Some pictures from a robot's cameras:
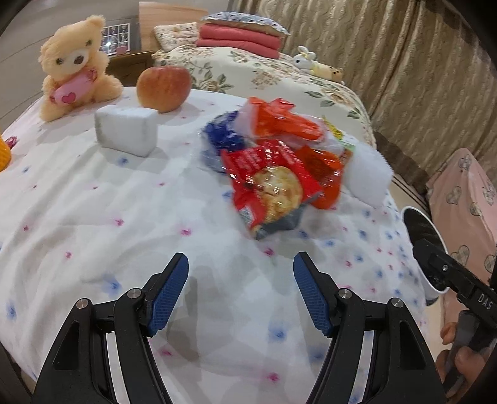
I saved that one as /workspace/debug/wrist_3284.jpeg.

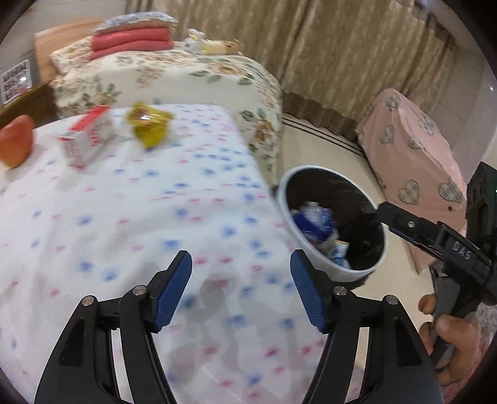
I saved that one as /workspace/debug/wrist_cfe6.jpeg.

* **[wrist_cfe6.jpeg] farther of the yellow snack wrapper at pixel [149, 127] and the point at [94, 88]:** the point at [94, 88]
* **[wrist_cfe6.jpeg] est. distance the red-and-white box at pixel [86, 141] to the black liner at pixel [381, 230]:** 18.0 in
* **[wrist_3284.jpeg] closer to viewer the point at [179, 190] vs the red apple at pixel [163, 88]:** the point at [179, 190]
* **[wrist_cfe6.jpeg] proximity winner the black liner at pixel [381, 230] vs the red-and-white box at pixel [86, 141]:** the red-and-white box
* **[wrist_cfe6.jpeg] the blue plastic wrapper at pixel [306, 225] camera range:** 9.1 in
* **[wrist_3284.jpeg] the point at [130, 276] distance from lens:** 4.3 in
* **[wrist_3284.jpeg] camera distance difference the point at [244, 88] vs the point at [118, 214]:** 28.4 in
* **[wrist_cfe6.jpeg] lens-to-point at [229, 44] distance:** 36.4 in
